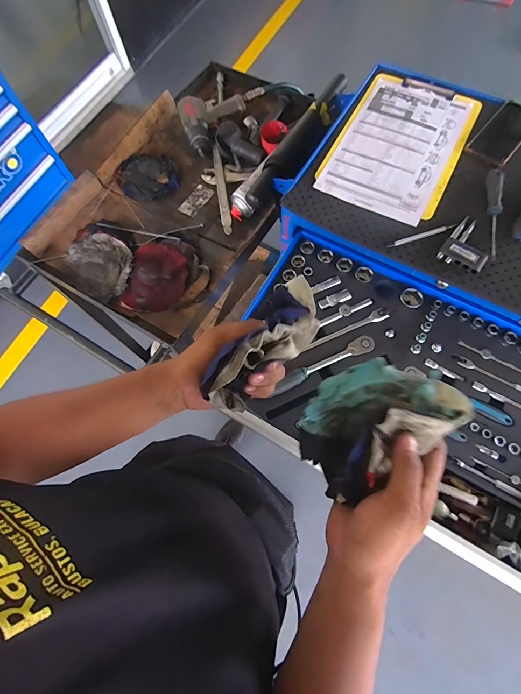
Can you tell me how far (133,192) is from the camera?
848 millimetres

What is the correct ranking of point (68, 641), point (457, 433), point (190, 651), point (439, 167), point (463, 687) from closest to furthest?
point (68, 641)
point (190, 651)
point (457, 433)
point (439, 167)
point (463, 687)

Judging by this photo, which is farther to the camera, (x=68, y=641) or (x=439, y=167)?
(x=439, y=167)

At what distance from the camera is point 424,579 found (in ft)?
4.191

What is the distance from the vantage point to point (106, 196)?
0.853 meters

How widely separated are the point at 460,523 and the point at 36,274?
99.6 centimetres

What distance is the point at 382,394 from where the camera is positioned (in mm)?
307

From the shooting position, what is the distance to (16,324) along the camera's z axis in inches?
66.10

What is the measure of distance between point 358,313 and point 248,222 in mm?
355

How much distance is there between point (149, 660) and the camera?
0.690ft

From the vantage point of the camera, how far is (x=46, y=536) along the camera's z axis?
0.716 ft

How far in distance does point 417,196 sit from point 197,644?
2.379 ft

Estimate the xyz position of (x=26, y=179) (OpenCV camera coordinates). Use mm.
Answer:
(-1049, -750, 1475)

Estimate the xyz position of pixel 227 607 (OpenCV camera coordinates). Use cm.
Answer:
(-2.9, 23.4, 29.6)

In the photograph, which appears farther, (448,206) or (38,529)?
(448,206)

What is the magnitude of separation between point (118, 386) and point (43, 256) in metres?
0.665

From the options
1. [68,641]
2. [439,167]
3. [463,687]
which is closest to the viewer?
[68,641]

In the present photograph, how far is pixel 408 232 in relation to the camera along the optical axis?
0.605m

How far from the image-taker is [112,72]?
6.597 feet

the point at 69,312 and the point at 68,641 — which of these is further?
the point at 69,312

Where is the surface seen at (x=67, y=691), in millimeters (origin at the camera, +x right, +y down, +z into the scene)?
(-100, 178, 170)

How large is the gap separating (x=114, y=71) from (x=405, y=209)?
231.0 cm

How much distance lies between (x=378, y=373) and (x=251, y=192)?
20.98 inches
